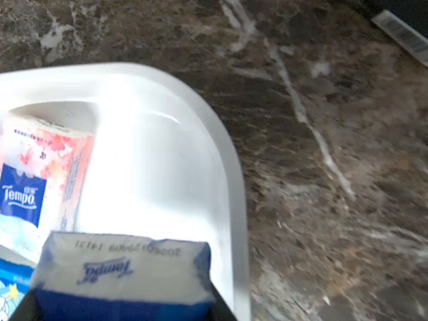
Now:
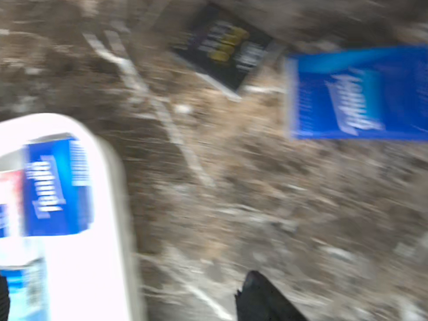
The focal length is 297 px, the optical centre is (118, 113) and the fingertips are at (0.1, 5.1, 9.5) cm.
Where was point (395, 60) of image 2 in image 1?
out of view
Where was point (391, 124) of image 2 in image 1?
out of view
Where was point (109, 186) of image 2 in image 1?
[225, 195]
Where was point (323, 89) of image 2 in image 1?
out of view
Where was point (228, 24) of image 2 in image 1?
out of view
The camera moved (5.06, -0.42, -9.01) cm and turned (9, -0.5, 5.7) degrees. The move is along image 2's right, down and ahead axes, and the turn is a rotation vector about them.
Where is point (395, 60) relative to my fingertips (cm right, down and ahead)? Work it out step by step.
In image 1: out of view, so can't triangulate
Depth: about 17.5 cm
Right of the camera = (x - centre x) * depth / focal length = (395 - 118) * 17.5 / 297 = 16.3 cm
Down from the camera = (y - centre y) * depth / focal length = (60 - 113) * 17.5 / 297 = -3.1 cm
From the fingertips = (right, down, depth) - fingertips = (16.3, -3.1, 17.5) - (0.1, 5.1, 9.5) = (16.2, -8.2, 8.0) cm
Would the fingertips close on that exact spot? no
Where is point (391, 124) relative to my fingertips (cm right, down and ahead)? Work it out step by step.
In image 1: out of view, so can't triangulate
Depth: about 17.3 cm
Right of the camera = (x - centre x) * depth / focal length = (391 - 118) * 17.3 / 297 = 15.9 cm
Down from the camera = (y - centre y) * depth / focal length = (124 - 113) * 17.3 / 297 = 0.6 cm
From the fingertips = (right, down, depth) - fingertips = (15.9, 0.6, 17.3) - (0.1, 5.1, 9.5) = (15.8, -4.5, 7.8) cm
Would the fingertips close on that exact spot? no
